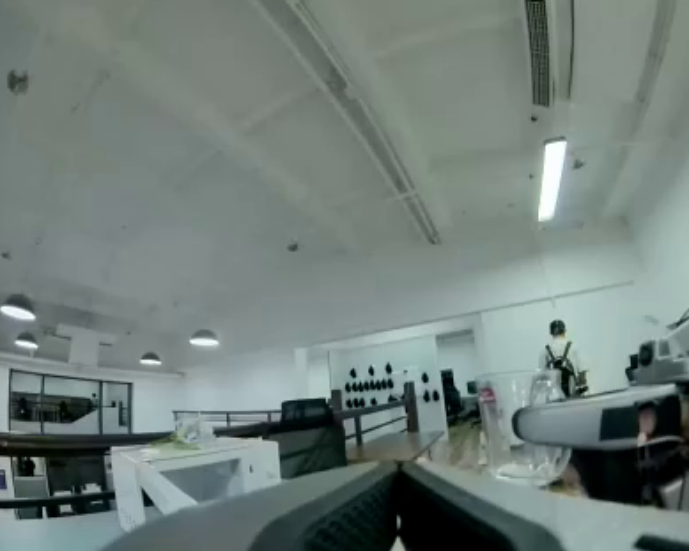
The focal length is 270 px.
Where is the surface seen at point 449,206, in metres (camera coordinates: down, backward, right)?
(-0.989, -3.486, 1.389)

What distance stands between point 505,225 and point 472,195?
2.797 ft

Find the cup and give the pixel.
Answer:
(503, 433)

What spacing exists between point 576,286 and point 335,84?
367.4 centimetres

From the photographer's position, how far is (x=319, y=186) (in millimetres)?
3318

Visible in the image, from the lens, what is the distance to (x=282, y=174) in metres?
3.077

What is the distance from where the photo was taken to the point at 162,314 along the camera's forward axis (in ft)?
18.596

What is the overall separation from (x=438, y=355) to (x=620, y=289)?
141.94 inches

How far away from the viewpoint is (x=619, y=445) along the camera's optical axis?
0.073 metres

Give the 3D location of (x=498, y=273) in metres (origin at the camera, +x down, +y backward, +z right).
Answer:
(-0.089, -3.419, 2.175)

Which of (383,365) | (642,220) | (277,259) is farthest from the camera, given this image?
(383,365)

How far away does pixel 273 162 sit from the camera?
2943 millimetres

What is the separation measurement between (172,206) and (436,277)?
3773 mm

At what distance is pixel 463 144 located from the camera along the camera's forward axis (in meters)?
2.551

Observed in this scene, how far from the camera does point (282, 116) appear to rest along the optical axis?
96.59 inches

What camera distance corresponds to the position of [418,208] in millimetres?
3302

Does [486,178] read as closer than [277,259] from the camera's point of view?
Yes

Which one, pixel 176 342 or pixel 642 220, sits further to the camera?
pixel 176 342
